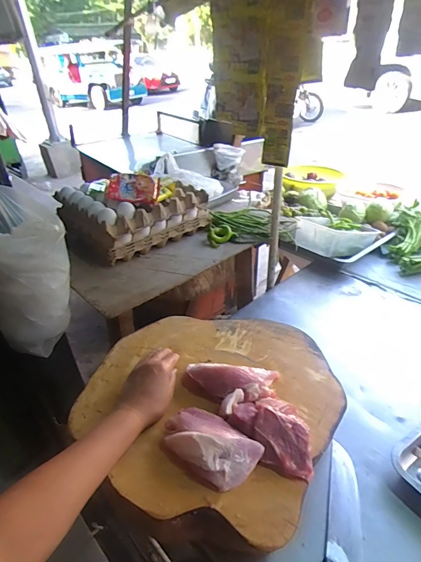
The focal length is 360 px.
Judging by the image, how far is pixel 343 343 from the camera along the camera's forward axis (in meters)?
0.80

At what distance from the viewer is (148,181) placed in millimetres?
872

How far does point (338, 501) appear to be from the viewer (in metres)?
0.54

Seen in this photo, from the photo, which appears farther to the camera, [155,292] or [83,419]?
[155,292]

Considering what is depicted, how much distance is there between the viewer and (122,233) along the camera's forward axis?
2.580 ft

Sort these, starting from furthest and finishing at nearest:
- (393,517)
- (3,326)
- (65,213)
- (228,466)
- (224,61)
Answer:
(65,213) > (224,61) > (3,326) > (393,517) > (228,466)

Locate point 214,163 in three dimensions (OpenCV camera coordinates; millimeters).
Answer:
(16, -439, 1331)

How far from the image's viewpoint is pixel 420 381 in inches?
27.78

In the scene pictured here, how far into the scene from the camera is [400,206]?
46.99 inches

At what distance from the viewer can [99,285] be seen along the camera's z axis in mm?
755

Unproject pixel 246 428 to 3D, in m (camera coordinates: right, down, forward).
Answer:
(0.051, 0.209, 0.508)

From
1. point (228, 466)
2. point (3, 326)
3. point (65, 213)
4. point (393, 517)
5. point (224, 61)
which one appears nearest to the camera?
point (228, 466)

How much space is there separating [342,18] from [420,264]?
66.0 cm

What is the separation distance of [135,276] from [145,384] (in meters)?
0.31

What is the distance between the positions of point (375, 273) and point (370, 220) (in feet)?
0.76

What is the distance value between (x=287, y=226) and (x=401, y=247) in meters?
0.36

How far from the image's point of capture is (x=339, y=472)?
1.879 feet

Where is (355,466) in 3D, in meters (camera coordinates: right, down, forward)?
(0.236, 0.302, 0.582)

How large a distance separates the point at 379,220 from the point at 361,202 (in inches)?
3.43

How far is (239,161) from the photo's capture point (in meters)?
1.36

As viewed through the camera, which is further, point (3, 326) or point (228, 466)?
point (3, 326)

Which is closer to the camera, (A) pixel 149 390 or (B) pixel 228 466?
(B) pixel 228 466

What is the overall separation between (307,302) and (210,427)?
531 mm
